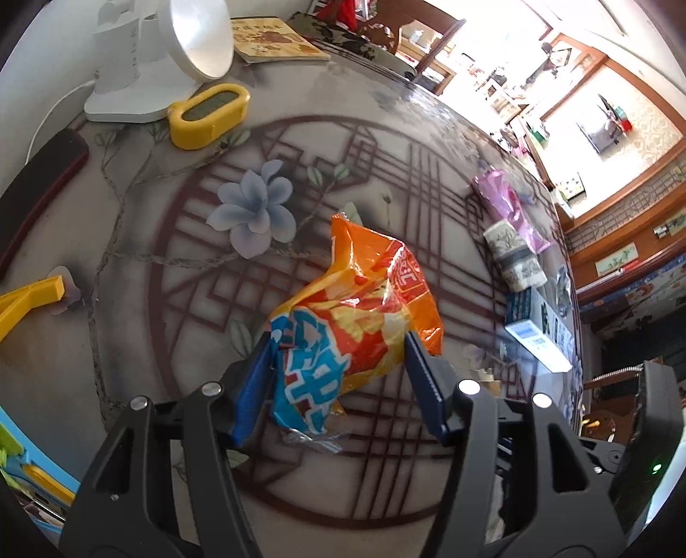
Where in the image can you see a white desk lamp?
[171,56]

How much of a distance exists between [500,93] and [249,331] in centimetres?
489.8

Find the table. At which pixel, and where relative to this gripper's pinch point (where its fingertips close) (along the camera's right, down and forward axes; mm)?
[386,142], offset (55, -190, 162)

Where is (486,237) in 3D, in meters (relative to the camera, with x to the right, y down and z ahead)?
(0.171, -0.038, 0.276)

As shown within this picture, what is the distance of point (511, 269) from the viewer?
9.97 inches

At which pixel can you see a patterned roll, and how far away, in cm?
(514, 253), 24.9 cm

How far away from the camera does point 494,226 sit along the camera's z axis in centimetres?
26.0

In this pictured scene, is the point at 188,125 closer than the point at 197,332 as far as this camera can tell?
No

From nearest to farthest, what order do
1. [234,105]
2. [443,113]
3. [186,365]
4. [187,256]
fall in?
[186,365], [187,256], [234,105], [443,113]

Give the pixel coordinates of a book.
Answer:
(274, 41)

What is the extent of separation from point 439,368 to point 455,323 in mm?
156

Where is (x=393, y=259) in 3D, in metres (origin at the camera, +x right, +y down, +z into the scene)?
(0.028, -0.006, 0.142)

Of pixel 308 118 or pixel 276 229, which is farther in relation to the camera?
pixel 308 118

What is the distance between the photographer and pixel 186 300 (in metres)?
0.15

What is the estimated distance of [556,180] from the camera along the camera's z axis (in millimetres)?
2098

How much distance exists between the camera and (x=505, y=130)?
8.261 feet

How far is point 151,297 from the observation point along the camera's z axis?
140 mm

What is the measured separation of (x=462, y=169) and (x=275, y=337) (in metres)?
0.36

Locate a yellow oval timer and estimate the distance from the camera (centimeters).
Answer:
(210, 114), 17.7 centimeters

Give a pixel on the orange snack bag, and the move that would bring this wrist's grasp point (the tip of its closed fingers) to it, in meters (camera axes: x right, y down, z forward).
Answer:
(360, 309), offset (0.008, -0.018, -0.023)

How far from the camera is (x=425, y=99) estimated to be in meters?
0.41

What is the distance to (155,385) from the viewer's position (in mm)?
122

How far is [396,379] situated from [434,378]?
113mm
